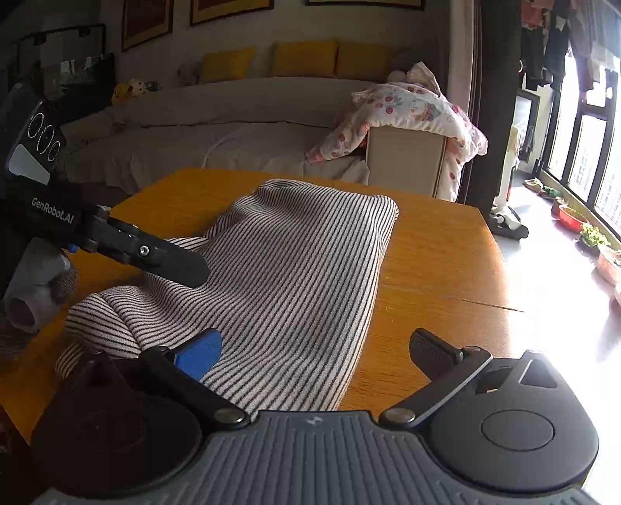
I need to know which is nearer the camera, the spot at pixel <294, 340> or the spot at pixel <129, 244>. the spot at pixel <129, 244>
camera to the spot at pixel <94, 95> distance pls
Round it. 172 centimeters
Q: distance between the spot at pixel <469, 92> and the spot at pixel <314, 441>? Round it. 124 centimeters
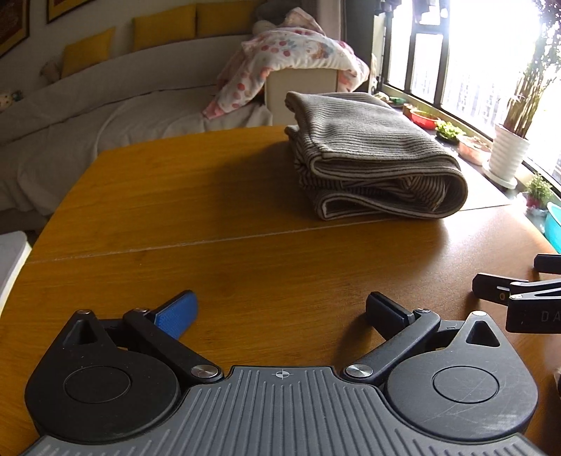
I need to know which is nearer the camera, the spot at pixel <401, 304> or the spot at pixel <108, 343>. the spot at pixel <108, 343>
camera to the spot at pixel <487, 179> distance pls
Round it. 147 centimeters
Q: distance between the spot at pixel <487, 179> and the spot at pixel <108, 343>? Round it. 216 centimeters
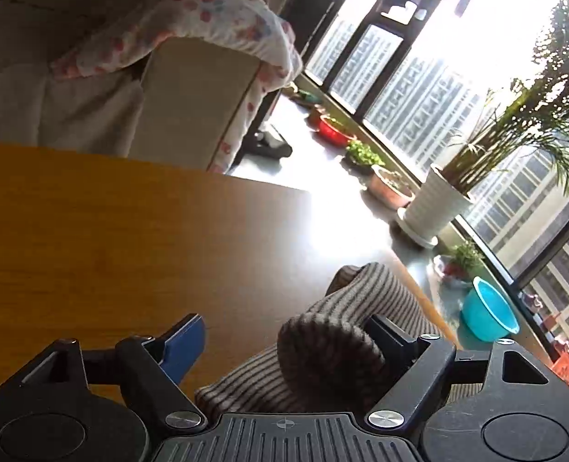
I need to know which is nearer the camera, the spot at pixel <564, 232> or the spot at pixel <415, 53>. the spot at pixel <564, 232>
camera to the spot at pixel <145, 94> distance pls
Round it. 64 centimeters
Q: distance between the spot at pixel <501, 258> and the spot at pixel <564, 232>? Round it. 47 centimeters
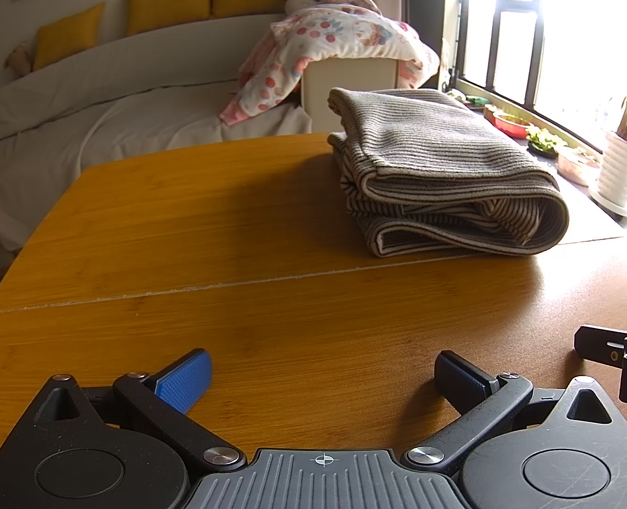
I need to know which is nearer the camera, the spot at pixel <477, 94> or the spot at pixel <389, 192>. the spot at pixel <389, 192>
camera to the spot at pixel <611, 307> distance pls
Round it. 18 centimeters
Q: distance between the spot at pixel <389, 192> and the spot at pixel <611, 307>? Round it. 18 centimeters
